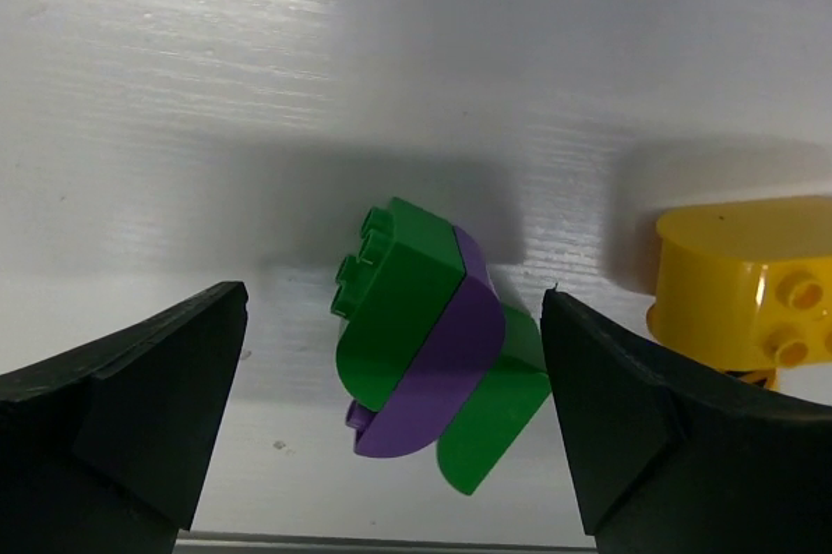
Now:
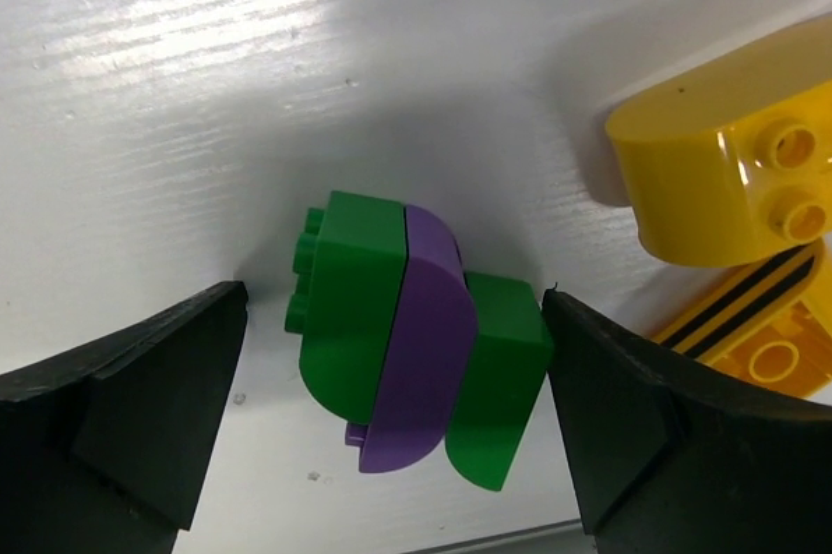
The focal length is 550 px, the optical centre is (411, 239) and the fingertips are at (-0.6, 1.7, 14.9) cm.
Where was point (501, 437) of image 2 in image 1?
[489, 446]
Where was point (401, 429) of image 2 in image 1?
[404, 421]
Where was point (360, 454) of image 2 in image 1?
[358, 436]
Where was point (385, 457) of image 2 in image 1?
[381, 444]
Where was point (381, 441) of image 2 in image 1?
[383, 429]
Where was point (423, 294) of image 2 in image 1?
[467, 308]
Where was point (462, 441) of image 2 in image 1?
[453, 444]
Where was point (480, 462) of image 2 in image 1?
[462, 465]
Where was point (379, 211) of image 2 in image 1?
[435, 226]
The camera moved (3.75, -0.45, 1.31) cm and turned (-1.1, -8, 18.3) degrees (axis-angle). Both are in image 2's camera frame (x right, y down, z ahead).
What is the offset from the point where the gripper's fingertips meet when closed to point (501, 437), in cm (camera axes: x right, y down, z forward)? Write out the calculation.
Match in image 1: (489, 446)
Lens distortion: small
Corrected for the turn = (489, 446) rotated by (1.1, 8, -18.3) degrees = (630, 393)
Shift in x = 630 − 501 = 129 px
Pixels from centre = 630 − 411 = 219 px
Depth = (focal length × move right − pixels from centre × move ahead) / shift = (550 × 3.75 − 219 × 1.31) / 129 = (2062.5 − 286.89) / 129 = 1775.61 / 129 = 13.8 cm
Right of the camera = (x − centre x) × depth / focal length = (501 − 411) × 13.8 / 550 = 2.3 cm
Down from the camera = (y − centre y) × depth / focal length = (437 − 239) × 13.8 / 550 = 5.0 cm
Offset = (right, down, depth) − fingertips = (2.3, 5.0, 13.8) − (-0.6, 1.7, 14.9) = (2.9, 3.3, -1.1) cm
If I closed now, would that point be between the fingertips? maybe
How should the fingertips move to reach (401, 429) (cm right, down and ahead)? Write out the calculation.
Match in image 1: (404, 421)
Lens distortion: small
Corrected for the turn = (404, 421) rotated by (1.1, 8, -18.3) degrees = (536, 393)
Shift in x = 536 − 401 = 135 px
Pixels from centre = 536 − 411 = 125 px
Depth = (focal length × move right − pixels from centre × move ahead) / shift = (550 × 3.75 − 125 × 1.31) / 135 = (2062.5 − 163.75) / 135 = 1898.75 / 135 = 14.1 cm
Right of the camera = (x − centre x) × depth / focal length = (401 − 411) × 14.1 / 550 = -0.3 cm
Down from the camera = (y − centre y) × depth / focal length = (429 − 239) × 14.1 / 550 = 4.9 cm
Offset = (right, down, depth) − fingertips = (-0.3, 4.9, 14.1) − (-0.6, 1.7, 14.9) = (0.3, 3.2, -0.8) cm
If I closed now, would that point be between the fingertips? maybe
